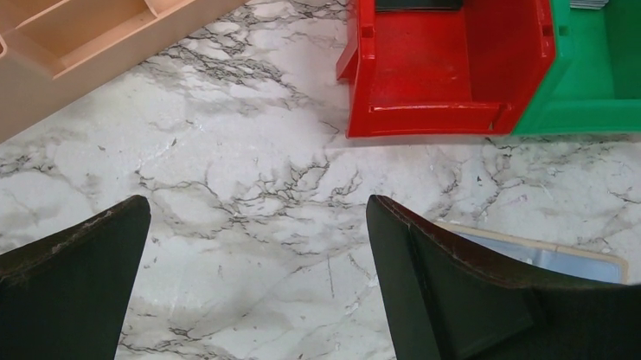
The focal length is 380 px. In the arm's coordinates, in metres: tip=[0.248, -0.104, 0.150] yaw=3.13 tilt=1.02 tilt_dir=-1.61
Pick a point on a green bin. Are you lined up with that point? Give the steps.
Green bin: pixel (588, 70)
Where the gripper would land if lowered vertically: (260, 208)
Offset right in the image ≈ 0.271 m
Offset up in the image ≈ 0.111 m
Image right, in the arm's axes = (cos(yaw), sin(yaw)) = (cos(3.13), sin(3.13)) = (-1.000, 0.012)
Image up, in the arm's axes = (-sin(yaw), cos(yaw)) = (-0.012, -1.000)
Move = offset right · image right + offset up · image up = 0.271 · (-1.000, 0.012) + 0.111 · (-0.012, -1.000) = (-0.272, -0.108) m
Target = tip + move = (0.248, -0.104) + (-0.272, -0.108) = (-0.024, -0.212) m
Length of the move = √((-0.272)² + (-0.108)²) = 0.293 m
Lined up (within 0.02 m)? 0.293 ≥ 0.02, so no
